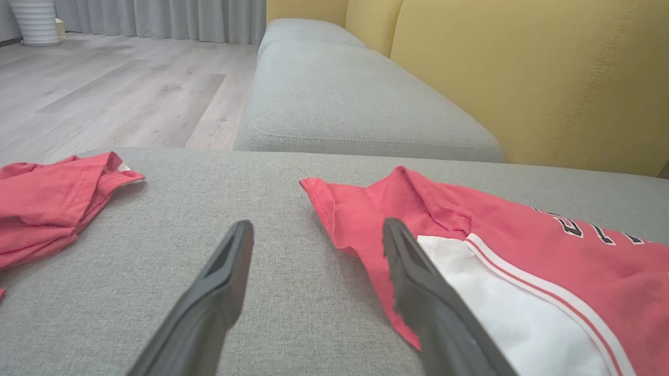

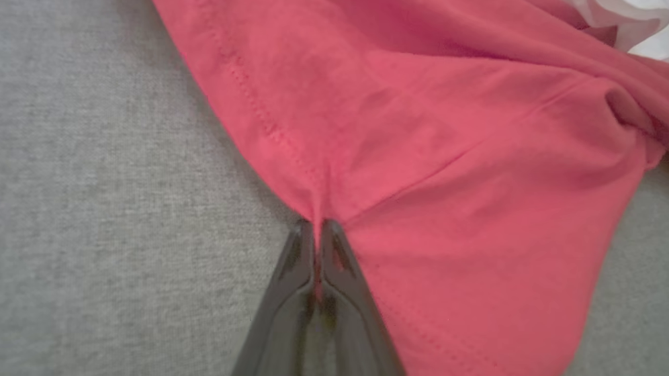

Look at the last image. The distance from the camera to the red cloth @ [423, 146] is 116 millimetres.
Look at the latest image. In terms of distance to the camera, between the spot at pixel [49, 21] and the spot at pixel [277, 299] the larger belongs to the spot at pixel [49, 21].
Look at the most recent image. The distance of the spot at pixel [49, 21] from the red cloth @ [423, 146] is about 144 millimetres.
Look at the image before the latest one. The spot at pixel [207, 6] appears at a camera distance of 3289 millimetres.
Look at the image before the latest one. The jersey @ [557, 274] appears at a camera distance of 246 millimetres.
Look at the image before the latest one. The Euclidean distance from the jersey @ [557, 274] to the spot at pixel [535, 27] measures 671 millimetres.
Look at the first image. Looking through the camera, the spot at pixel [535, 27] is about 715 millimetres away.
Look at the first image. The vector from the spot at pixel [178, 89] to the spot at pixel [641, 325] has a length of 2107 millimetres.
